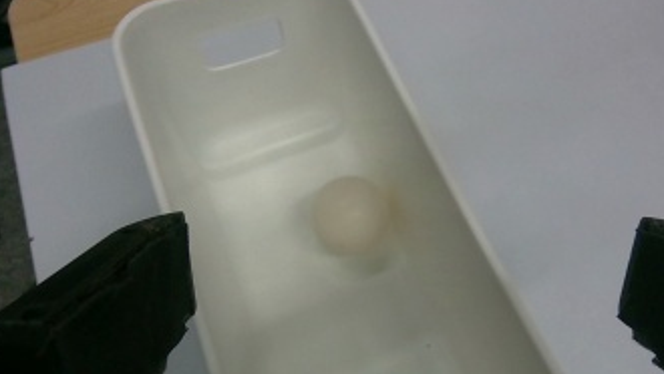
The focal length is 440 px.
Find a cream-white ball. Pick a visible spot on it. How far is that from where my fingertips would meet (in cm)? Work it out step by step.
Where the fingertips would meet: pixel (403, 244), depth ≈ 11.4 cm
Cream-white ball: pixel (349, 206), depth ≈ 24.5 cm
Forward = object depth - fingertip depth = 24.5 - 11.4 = 13.1 cm
Right of the fingertips ≈ -1.9 cm
Down from the fingertips ≈ -1.3 cm
Distance = √(forward² + right² + down²) = √(13.1² + (-1.9)² + (-1.3)²) = 13.3 cm
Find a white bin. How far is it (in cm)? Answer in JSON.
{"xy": [377, 360], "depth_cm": 21.8}
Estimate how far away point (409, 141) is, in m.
0.172
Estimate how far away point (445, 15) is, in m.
0.306
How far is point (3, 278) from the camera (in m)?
0.891
